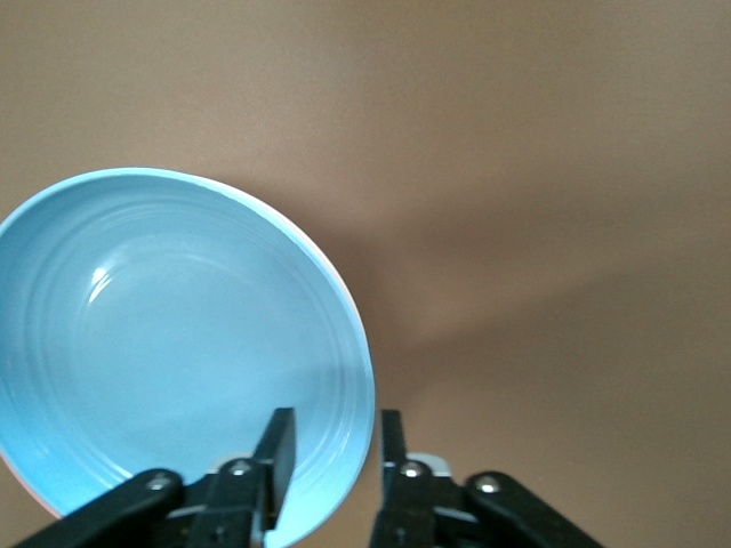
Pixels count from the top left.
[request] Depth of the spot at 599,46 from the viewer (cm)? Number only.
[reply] 20.0
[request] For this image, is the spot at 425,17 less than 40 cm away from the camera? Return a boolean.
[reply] true
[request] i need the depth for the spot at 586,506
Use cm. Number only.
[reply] 25.0
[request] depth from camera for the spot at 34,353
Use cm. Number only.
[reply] 22.5
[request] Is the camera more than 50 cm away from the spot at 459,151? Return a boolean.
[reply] false
